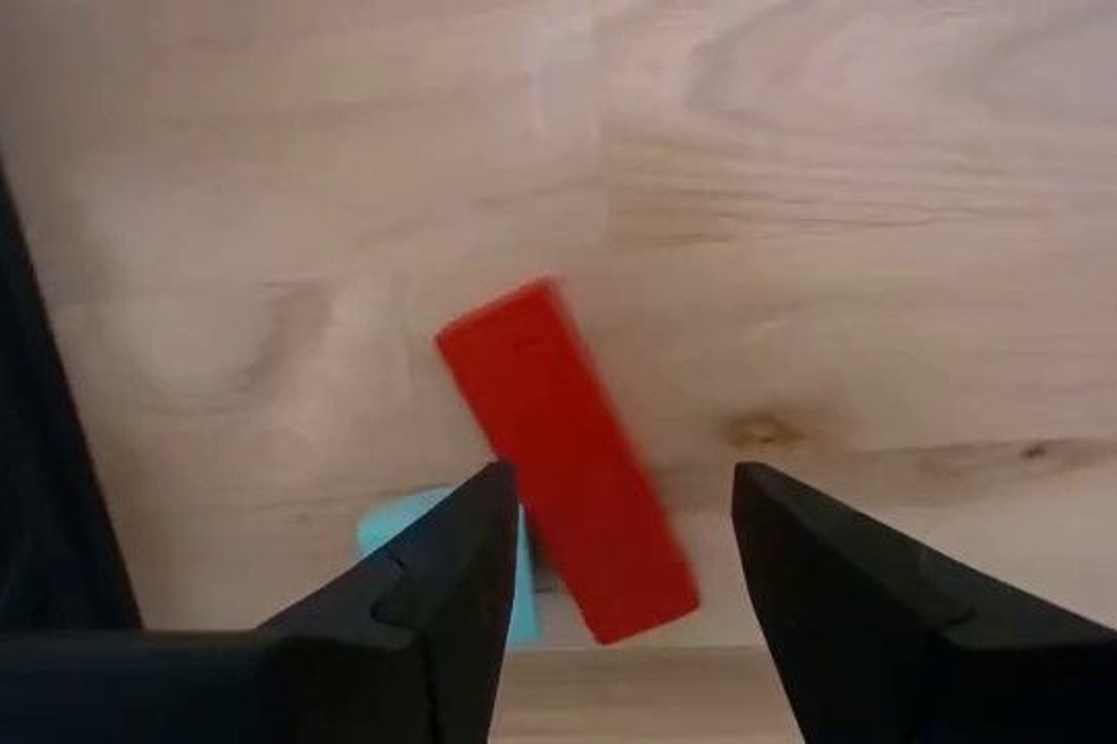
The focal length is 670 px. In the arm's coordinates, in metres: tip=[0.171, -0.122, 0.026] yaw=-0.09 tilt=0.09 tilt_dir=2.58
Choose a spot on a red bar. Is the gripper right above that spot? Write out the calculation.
Red bar: pixel (563, 459)
Spot straight below the gripper: (618, 434)
Error right in the picture ~ -0.012 m
Error up in the picture ~ -0.006 m
Picture right, in the arm's axes = (cos(yaw), sin(yaw)) = (cos(-0.09), sin(-0.09)) = (0.996, -0.090)
Picture up, in the arm's axes = (-sin(yaw), cos(yaw)) = (0.090, 0.996)
Move = error right * picture right + error up * picture up = -0.012 * (0.996, -0.090) + (-0.006) * (0.090, 0.996) = (-0.012, -0.005) m
New position = tip + move = (0.171, -0.122) + (-0.012, -0.005) = (0.159, -0.127) m
Length of the move = sqrt((-0.012)**2 + (-0.005)**2) = 0.013 m
Lined up (within 0.02 m)? 0.013 < 0.02, so yes
